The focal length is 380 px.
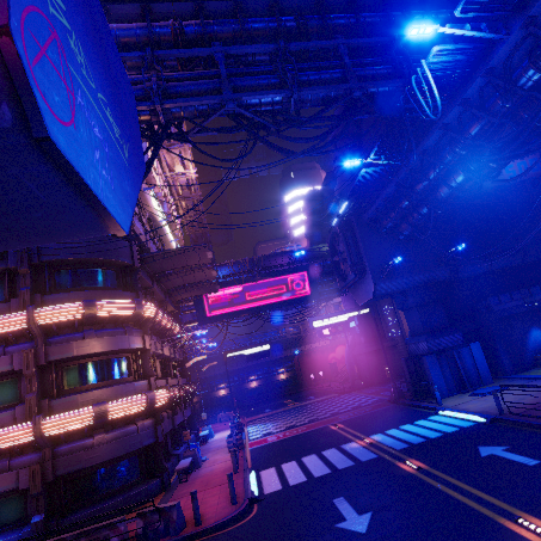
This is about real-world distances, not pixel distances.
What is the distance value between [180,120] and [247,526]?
14426 millimetres

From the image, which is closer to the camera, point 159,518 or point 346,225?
point 159,518

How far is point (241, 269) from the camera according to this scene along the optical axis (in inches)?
1564

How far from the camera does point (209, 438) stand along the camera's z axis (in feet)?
111

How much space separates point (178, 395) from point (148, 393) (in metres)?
5.49

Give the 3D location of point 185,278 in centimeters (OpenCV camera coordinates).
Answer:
(-652, 60, 3118)

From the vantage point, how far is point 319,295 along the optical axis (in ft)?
148

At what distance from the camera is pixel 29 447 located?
17719 millimetres

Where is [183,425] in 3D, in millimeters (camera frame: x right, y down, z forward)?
(-6822, 12469, 32309)

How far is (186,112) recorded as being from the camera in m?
14.6

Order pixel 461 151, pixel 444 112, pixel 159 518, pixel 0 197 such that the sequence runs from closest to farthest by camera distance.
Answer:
pixel 0 197, pixel 159 518, pixel 444 112, pixel 461 151

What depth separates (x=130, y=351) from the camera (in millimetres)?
20850

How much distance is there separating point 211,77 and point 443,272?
19.1 m

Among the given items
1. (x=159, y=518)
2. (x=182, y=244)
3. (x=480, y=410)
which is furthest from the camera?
(x=182, y=244)

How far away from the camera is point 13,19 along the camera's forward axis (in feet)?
13.4

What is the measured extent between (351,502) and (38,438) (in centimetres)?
1289

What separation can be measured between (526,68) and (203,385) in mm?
60941

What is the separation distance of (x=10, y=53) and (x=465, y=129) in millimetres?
15873

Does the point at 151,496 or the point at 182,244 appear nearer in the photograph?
the point at 151,496

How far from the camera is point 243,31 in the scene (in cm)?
1496

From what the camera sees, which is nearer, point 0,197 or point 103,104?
point 0,197

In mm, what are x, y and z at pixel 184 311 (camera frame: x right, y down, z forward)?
(-9362, 4461, 44301)

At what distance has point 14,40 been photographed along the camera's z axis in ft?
13.2
